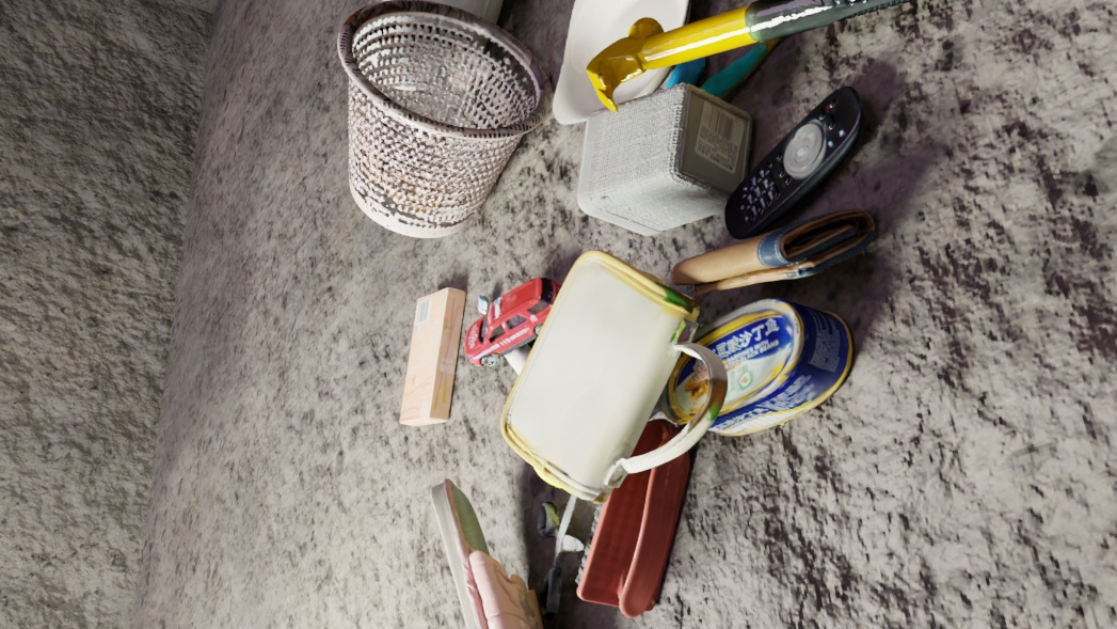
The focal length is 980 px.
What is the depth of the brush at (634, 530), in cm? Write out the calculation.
Opposite edges: (666, 421), (612, 607)
Actual size across the view ≈ 14.5 cm
Size in the image = √((666 - 612)² + (607 - 421)²) = 194 px
Distance = focal length · actual size / size in the image = 980 · 14.5 / 194 = 73.2 cm
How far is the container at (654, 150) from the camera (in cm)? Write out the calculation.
Opposite edges: (580, 160), (748, 159)
Actual size across the view ≈ 13.4 cm
Size in the image = √((748 - 580)² + (160 - 159)²) = 168 px
Distance = focal length · actual size / size in the image = 980 · 13.4 / 168 = 78.2 cm
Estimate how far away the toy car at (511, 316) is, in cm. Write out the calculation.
Opposite edges: (464, 339), (559, 287)
Actual size across the view ≈ 10.6 cm
Size in the image = √((559 - 464)² + (339 - 287)²) = 108 px
Distance = focal length · actual size / size in the image = 980 · 10.6 / 108 = 96.2 cm
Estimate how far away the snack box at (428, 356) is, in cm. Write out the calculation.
Opposite edges: (442, 288), (421, 426)
Actual size across the view ≈ 16.5 cm
Size in the image = √((442 - 421)² + (426 - 288)²) = 140 px
Distance = focal length · actual size / size in the image = 980 · 16.5 / 140 = 115.5 cm
